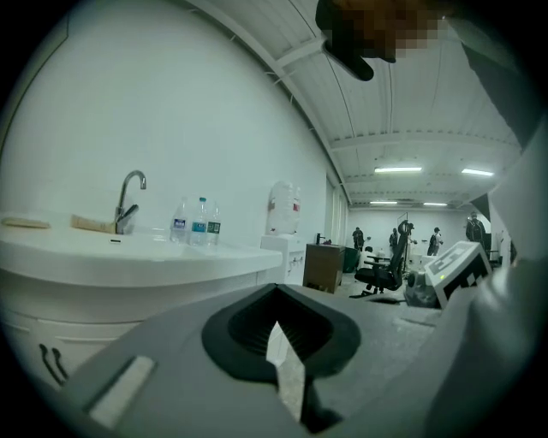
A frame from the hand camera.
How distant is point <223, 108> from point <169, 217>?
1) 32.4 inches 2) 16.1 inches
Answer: 1) 32.4 inches
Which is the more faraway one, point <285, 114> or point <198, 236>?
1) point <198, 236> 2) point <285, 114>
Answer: 2) point <285, 114>
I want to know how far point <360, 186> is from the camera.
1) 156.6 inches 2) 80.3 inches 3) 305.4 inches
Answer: 1) 156.6 inches
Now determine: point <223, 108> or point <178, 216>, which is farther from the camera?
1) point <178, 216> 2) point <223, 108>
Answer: 2) point <223, 108>
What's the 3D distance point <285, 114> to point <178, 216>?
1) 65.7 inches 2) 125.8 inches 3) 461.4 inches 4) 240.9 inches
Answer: 1) 65.7 inches
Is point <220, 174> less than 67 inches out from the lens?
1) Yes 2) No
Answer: 1) Yes
